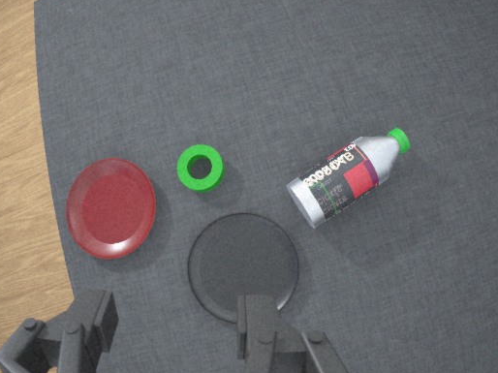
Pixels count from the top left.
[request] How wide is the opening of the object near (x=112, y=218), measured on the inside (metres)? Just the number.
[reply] 0.132
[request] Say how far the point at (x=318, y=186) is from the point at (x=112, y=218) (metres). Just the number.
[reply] 0.271
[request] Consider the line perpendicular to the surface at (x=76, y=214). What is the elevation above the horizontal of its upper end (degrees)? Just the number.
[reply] 61
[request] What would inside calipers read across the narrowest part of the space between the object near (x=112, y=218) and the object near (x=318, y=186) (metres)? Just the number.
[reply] 0.165
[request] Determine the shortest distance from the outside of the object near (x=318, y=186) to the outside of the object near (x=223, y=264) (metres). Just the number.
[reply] 0.028
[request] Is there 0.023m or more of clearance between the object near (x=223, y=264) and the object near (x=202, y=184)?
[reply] Yes.
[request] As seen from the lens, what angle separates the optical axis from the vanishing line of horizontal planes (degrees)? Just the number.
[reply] 79
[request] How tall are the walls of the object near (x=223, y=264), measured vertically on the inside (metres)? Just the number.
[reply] 0.008
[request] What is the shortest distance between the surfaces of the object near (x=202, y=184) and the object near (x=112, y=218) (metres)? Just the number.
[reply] 0.037
